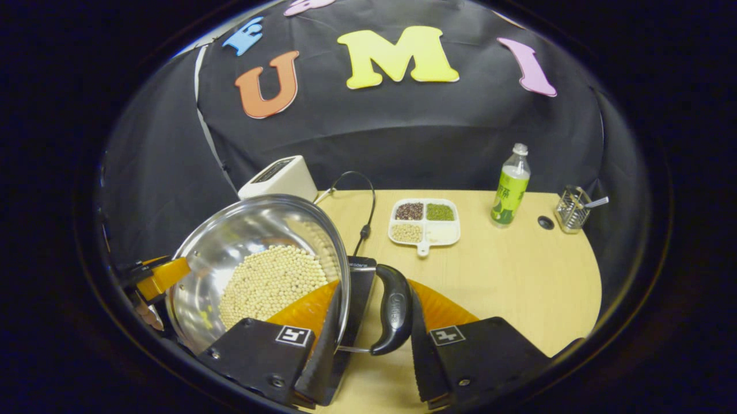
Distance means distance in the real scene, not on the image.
Measured point to point, point <388, 238> and point <443, 308> are 31.8 cm apart.
Between point <512, 131> and point <335, 268>, the one that lies farther from the camera is point <512, 131>.
Point <443, 308> sits 9.1 cm from the camera.
Measured from the camera, point <417, 336> is 7.0 cm away.
Relative to the camera, point <441, 242> sits at a depth of 35.4 cm.
